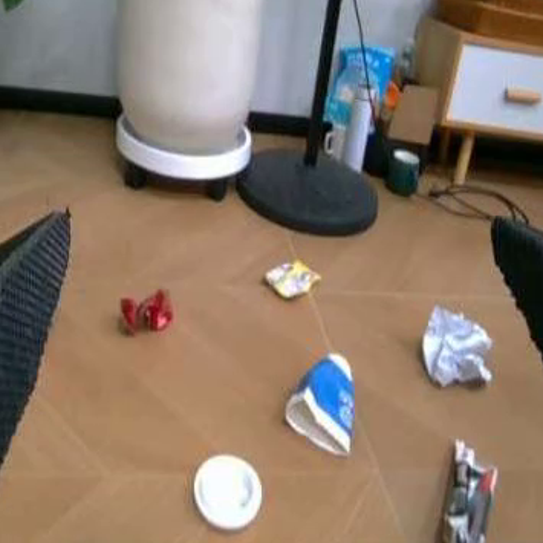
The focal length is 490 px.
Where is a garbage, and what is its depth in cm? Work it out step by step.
Pixel: (323, 404)
Edge pixels: (285, 404), (354, 404)
Apparent size = 354 - 285 = 69 px
True size ≈ 11.4 cm
Distance = focal length * true size / apparent size = 490 * 11.4 / 69 = 81.0 cm
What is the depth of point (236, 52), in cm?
124.2
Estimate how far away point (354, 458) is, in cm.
76.4
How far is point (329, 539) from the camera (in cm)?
66.0
